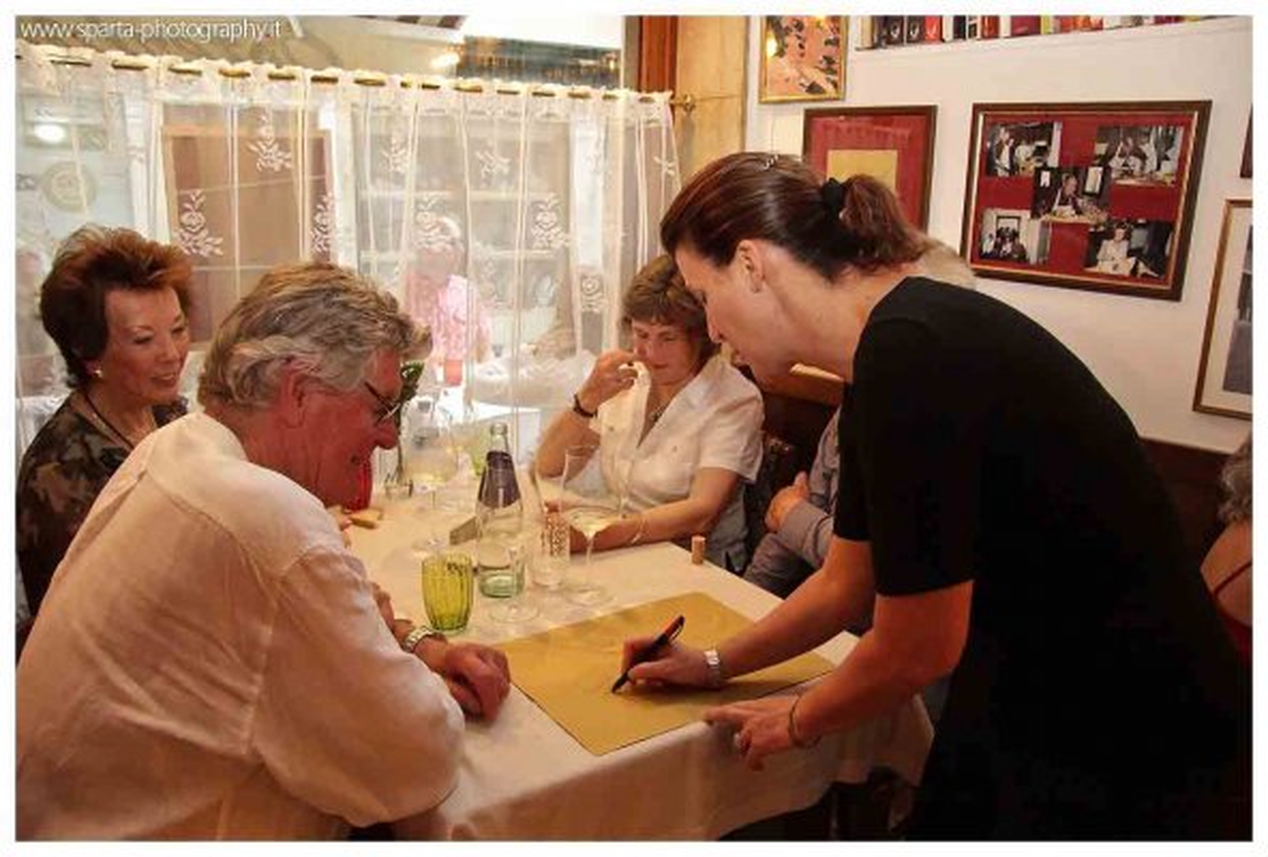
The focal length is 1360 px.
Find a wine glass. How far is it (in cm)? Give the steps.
Position in the image: (587, 515)
Edge pixels: (583, 446), (590, 603)
Apparent size = sqrt((590 - 583)^2 + (603 - 446)^2) = 157 px
Actual size ≈ 25.8 cm
Distance from the camera = focal length * actual size / apparent size = 1360 * 25.8 / 157 = 223.5 cm
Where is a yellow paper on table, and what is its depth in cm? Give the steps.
Position in the image: (635, 712)
Edge pixels: (515, 682), (827, 660)
Apparent size = sqrt((827 - 515)^2 + (682 - 660)^2) = 313 px
Actual size ≈ 41.6 cm
Distance from the camera = focal length * actual size / apparent size = 1360 * 41.6 / 313 = 180.8 cm
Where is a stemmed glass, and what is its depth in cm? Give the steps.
Position in the image: (429, 465)
Edge pixels: (425, 397), (433, 549)
Apparent size = sqrt((433 - 425)^2 + (549 - 397)^2) = 152 px
Actual size ≈ 27.0 cm
Distance from the camera = focal length * actual size / apparent size = 1360 * 27.0 / 152 = 241.6 cm
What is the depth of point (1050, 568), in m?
1.523
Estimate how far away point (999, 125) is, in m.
2.776
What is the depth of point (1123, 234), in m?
2.600
